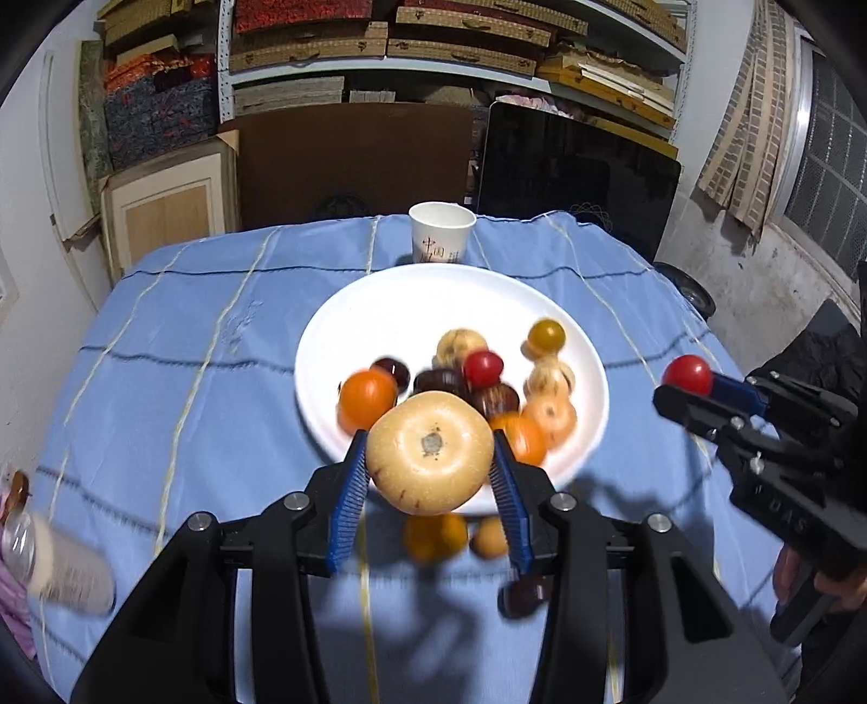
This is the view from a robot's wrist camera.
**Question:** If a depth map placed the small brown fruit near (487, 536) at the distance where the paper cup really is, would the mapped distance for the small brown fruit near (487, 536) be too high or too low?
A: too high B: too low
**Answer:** A

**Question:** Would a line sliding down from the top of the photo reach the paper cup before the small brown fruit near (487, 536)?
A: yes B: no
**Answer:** A

